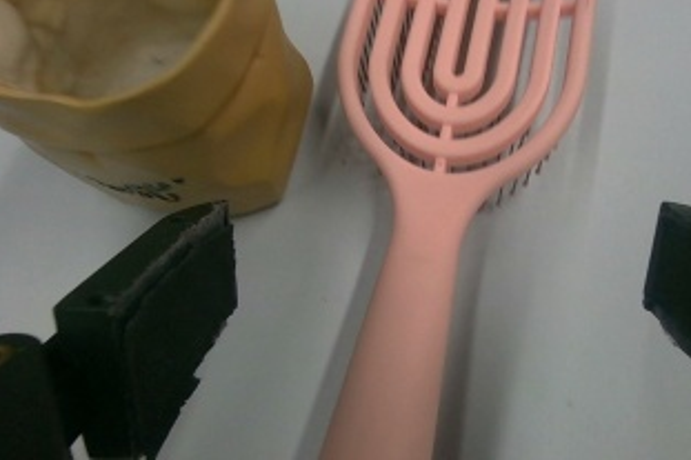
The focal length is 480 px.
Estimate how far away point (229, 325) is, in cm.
15.5
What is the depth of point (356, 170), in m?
0.171
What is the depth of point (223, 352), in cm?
15.2
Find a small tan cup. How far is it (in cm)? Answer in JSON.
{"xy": [183, 143], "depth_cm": 11.5}
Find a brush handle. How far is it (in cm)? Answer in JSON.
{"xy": [383, 427], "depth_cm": 11.2}
